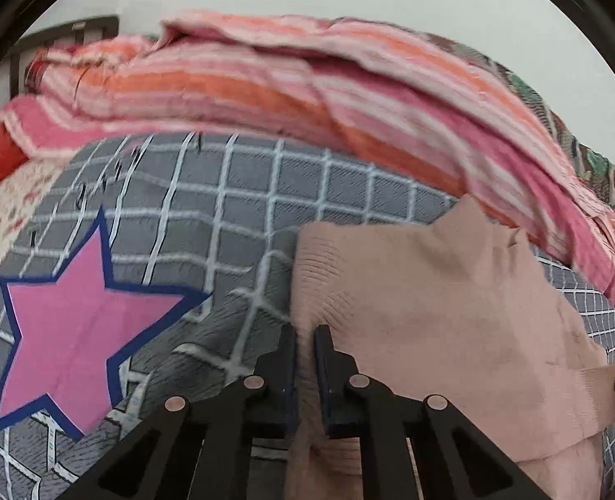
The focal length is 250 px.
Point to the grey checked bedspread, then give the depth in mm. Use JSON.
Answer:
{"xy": [233, 212], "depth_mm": 195}

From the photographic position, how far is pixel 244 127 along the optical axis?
0.914ft

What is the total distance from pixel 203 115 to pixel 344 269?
27.4cm

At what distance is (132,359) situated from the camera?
98 mm

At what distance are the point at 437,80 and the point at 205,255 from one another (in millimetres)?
292

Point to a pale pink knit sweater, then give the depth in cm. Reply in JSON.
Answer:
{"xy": [432, 312], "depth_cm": 15.6}

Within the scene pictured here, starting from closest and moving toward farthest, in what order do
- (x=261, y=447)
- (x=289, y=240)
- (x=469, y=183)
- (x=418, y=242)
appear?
(x=261, y=447) < (x=289, y=240) < (x=418, y=242) < (x=469, y=183)

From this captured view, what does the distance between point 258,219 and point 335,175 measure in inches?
3.02

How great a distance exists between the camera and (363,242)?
181mm

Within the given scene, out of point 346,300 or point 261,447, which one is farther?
point 346,300

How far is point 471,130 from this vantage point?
0.748ft

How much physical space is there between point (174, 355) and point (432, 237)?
21.2 cm

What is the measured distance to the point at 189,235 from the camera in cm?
16.3

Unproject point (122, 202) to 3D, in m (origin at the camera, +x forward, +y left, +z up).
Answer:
(0.161, 0.146, 0.041)

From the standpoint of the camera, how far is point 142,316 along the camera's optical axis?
116 millimetres

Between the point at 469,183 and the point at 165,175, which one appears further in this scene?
the point at 469,183

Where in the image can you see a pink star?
[80,332]

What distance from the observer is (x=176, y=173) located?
188mm

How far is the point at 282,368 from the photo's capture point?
0.085 m

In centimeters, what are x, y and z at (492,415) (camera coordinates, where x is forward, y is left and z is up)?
(10.8, -12.6, -10.8)
